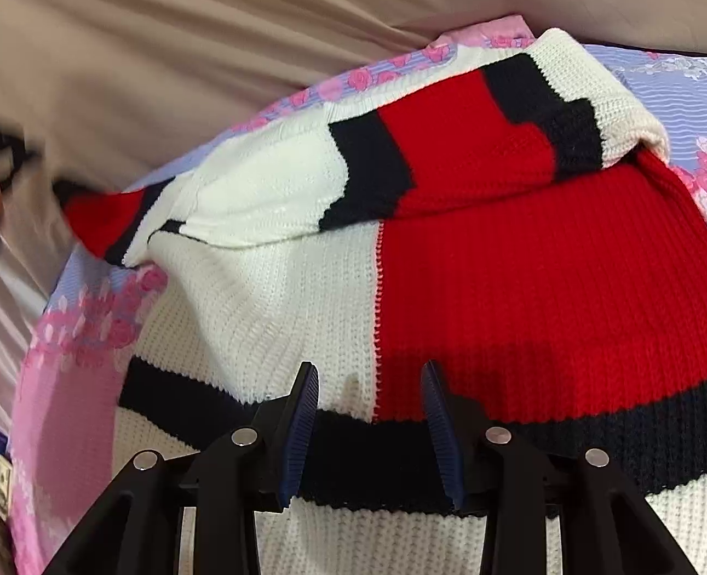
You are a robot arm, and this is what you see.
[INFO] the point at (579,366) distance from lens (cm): 11
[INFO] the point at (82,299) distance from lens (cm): 36
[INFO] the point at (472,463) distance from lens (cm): 7
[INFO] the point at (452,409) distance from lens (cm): 9
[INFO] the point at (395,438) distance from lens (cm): 13
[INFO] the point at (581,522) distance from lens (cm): 5
